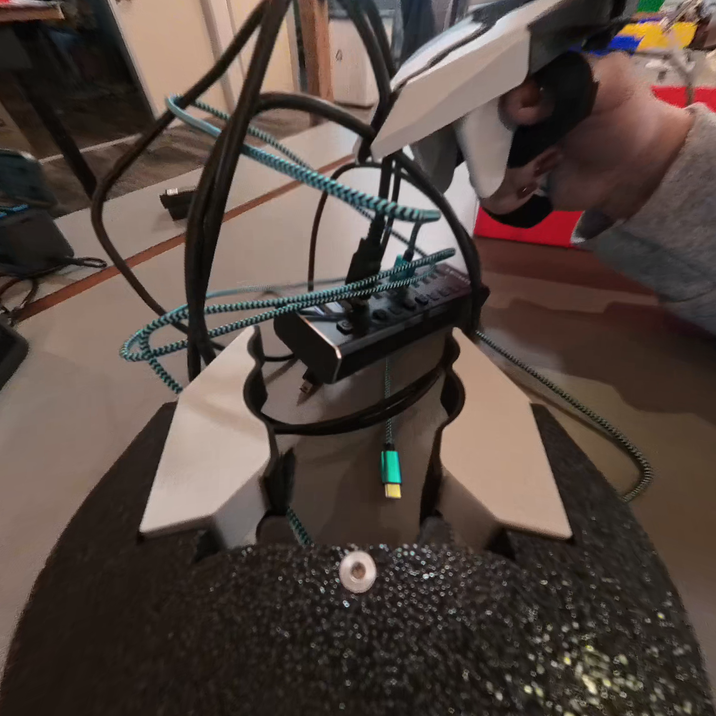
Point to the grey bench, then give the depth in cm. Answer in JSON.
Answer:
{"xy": [77, 407], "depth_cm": 19.8}

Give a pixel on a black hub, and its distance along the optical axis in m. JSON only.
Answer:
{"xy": [378, 325], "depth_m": 0.159}

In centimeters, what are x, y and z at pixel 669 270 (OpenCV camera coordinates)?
(19.7, -5.5, 19.9)

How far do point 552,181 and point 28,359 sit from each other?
0.381m

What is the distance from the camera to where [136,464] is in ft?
0.230

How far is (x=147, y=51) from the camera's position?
2.840 metres

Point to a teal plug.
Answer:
[401, 261]

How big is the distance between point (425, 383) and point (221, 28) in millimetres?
4779

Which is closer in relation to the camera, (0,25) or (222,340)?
(222,340)

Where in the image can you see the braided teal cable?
(264,303)

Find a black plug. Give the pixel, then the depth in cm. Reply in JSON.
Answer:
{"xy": [366, 259], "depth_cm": 16.4}

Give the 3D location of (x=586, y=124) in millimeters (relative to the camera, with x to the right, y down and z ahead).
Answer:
(114, -117, 157)

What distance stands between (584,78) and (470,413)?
14.6cm

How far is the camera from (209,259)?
103 millimetres

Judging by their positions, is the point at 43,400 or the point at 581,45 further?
the point at 43,400

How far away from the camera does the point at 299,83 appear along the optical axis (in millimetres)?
4257

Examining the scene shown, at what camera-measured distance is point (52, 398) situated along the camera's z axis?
203mm

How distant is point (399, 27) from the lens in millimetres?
3629

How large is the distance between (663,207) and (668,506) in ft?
0.532

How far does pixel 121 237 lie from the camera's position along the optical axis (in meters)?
0.342

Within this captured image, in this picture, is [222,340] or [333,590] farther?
[222,340]

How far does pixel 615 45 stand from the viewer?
126.2 centimetres
